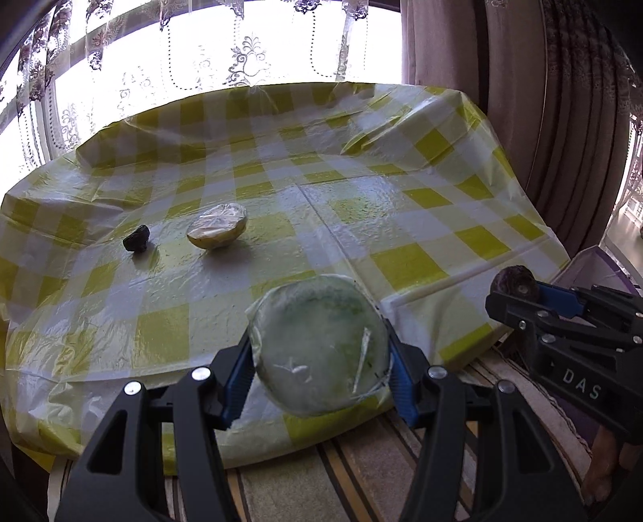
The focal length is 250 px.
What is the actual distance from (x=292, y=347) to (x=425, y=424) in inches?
2.25

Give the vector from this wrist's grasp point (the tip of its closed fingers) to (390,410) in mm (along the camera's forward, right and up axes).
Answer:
(7, 46, -61)

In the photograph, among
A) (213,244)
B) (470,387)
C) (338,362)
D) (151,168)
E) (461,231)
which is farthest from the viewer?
(151,168)

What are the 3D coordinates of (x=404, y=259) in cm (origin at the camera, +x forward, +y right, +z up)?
(22.5, 7.9, 0.5)

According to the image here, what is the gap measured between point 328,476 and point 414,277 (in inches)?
6.64

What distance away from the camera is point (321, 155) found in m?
0.473

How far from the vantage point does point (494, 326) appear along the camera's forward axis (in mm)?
161

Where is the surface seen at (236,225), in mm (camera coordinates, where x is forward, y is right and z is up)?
(227, -81, 38)

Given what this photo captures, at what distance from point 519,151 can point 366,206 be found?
23.78 inches

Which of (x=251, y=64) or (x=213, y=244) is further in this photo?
(x=251, y=64)

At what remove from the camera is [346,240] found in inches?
9.76

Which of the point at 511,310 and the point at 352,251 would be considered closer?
the point at 511,310

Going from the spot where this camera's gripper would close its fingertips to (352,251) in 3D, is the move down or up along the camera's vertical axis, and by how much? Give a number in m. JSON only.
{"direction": "up", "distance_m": 0.048}

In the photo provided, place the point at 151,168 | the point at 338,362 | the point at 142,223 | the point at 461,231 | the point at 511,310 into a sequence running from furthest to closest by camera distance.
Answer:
the point at 151,168
the point at 142,223
the point at 461,231
the point at 511,310
the point at 338,362

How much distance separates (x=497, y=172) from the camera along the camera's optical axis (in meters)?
0.314

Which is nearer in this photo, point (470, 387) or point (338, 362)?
point (470, 387)

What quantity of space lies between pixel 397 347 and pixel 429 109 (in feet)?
1.523

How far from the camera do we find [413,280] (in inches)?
7.97

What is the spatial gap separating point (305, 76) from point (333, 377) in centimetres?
67.6

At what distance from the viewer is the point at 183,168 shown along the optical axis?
1.430 feet

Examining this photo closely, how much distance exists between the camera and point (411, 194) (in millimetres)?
328

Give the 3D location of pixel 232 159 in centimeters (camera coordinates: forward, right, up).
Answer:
(45.7, -18.2, 21.7)

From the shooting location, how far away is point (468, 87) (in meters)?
0.323

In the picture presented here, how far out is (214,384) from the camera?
0.070 meters

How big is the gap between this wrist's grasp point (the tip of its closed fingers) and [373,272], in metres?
0.098

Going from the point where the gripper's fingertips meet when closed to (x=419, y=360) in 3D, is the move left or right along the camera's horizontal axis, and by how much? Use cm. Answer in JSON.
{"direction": "right", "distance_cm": 3.7}

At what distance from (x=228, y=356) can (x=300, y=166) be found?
400 mm
